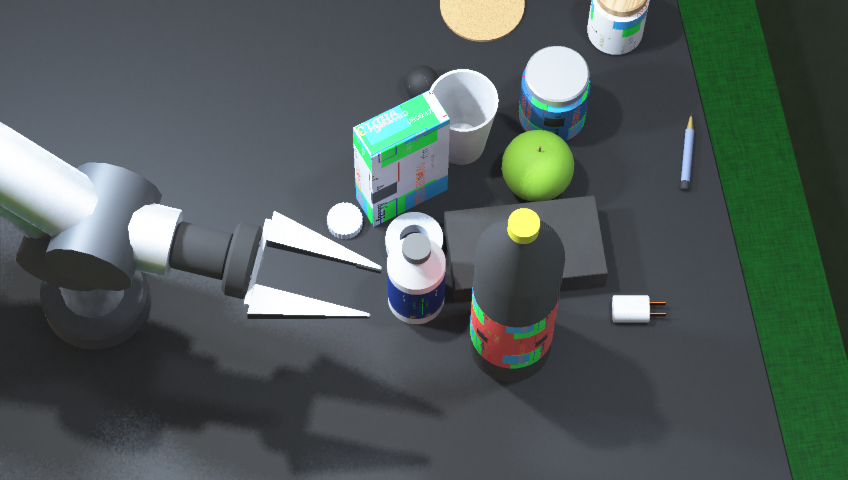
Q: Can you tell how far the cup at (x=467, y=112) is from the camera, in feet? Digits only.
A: 8.0
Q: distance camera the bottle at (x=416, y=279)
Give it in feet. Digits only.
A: 7.4
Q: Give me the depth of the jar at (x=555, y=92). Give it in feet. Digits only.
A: 7.7
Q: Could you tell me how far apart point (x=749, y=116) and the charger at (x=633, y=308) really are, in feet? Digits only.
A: 3.2
